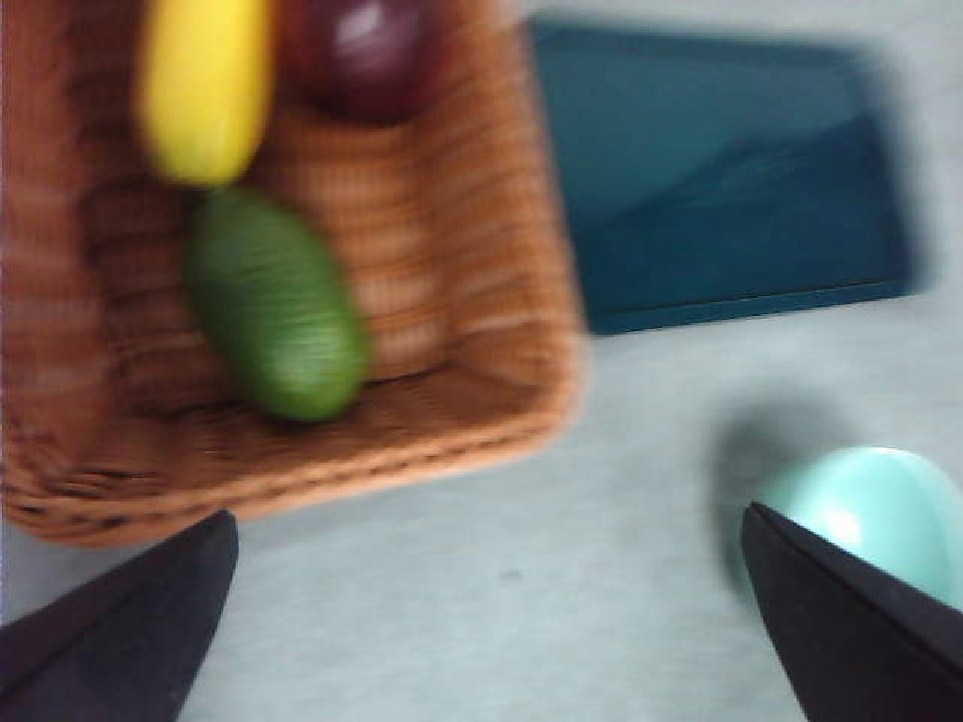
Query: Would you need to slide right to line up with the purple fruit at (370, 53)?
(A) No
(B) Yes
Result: A
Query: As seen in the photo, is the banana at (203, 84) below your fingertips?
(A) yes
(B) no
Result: B
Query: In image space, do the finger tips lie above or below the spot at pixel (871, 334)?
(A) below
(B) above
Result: A
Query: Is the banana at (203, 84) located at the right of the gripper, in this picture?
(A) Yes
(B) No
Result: B
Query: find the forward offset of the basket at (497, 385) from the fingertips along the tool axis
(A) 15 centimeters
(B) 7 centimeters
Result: A
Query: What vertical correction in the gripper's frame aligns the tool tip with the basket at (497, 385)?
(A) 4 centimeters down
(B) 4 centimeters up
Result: A
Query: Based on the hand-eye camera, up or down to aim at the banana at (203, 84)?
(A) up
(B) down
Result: A
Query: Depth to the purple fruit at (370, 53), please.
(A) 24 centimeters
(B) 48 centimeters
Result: A
